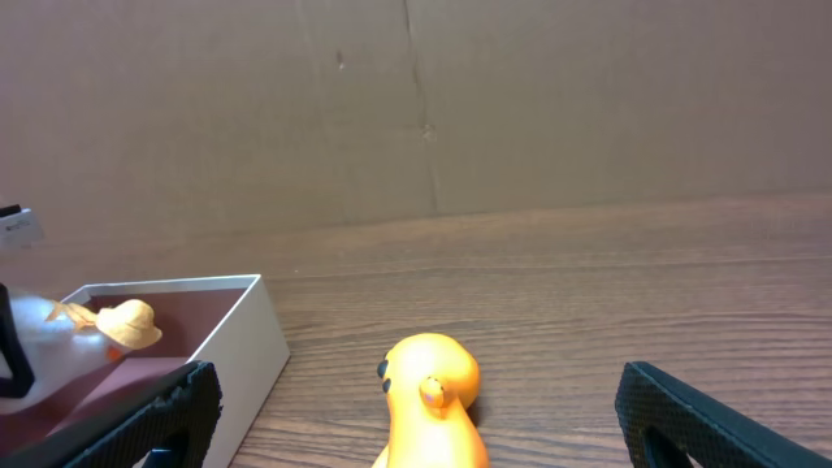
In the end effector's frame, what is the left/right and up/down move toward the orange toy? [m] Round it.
0.01 m right, 0.13 m down
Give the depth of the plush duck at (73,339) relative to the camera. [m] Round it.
around 0.31 m
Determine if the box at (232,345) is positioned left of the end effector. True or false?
true
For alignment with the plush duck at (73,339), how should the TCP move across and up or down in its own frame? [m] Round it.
0.25 m left, 0.13 m down
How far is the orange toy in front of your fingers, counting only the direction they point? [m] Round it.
around 0.10 m
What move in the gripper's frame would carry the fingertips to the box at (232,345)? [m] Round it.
0.14 m left, 0.14 m down, 0.18 m forward
